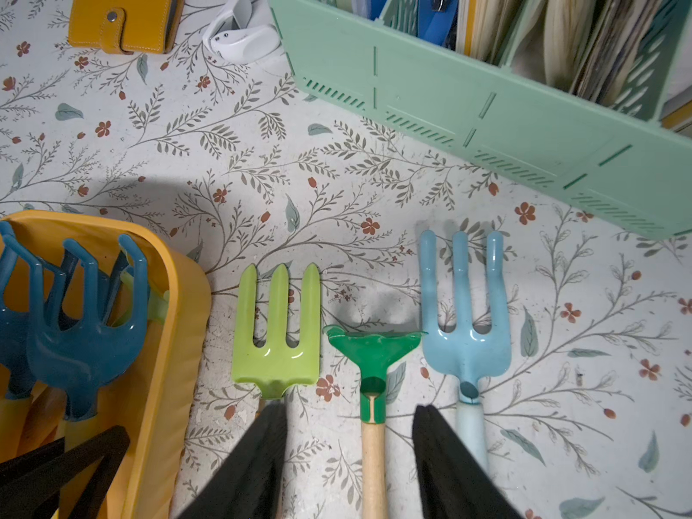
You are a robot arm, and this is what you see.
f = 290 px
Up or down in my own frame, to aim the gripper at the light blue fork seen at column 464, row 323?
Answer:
down
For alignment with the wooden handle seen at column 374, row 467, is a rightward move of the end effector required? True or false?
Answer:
true
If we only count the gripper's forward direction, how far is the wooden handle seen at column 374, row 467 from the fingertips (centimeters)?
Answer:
5.7 centimeters
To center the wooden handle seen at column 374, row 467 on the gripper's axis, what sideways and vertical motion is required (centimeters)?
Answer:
right: 1.4 centimeters, down: 12.6 centimeters
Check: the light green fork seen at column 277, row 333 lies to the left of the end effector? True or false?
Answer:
true
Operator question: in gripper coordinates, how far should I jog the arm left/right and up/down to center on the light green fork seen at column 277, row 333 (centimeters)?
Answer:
left: 6.3 centimeters, down: 7.2 centimeters
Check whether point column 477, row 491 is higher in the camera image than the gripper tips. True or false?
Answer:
false
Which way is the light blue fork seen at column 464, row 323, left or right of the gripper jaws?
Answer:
right
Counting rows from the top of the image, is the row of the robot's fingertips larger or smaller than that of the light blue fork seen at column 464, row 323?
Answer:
larger
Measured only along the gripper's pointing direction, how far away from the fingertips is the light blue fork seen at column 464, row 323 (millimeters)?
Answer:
120 millimeters
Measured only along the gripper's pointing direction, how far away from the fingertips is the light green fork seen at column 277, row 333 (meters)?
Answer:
0.123 meters
